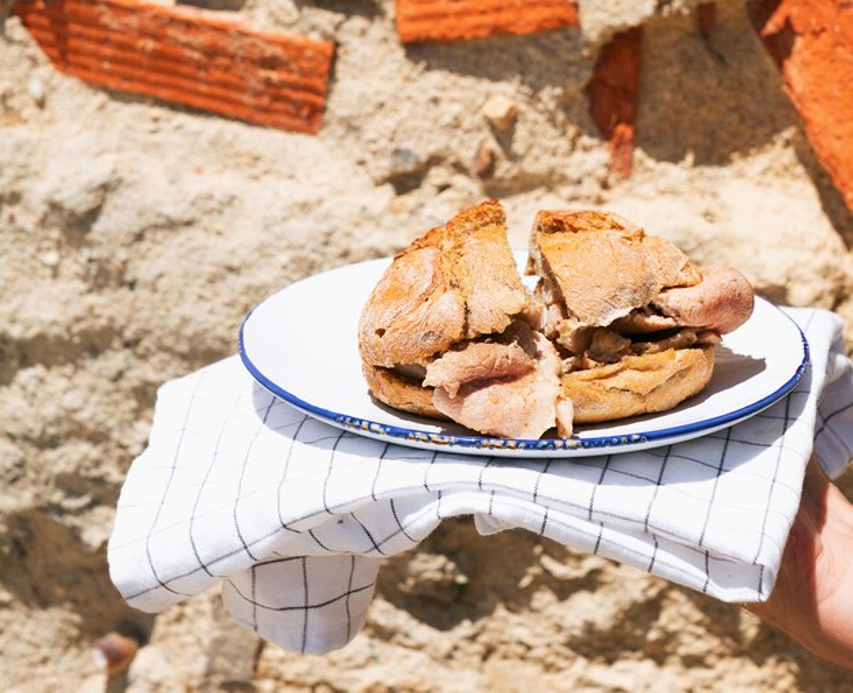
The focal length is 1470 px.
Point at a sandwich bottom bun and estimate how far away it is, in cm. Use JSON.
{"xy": [585, 386], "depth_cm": 62.8}
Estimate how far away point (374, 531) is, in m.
0.632
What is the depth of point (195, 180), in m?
0.913
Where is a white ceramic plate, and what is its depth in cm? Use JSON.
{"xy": [338, 389], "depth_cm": 67.7}
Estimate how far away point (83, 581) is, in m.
1.039
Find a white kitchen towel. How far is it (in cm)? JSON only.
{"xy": [393, 499], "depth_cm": 62.3}
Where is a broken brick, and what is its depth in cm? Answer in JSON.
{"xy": [617, 96], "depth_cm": 87.2}
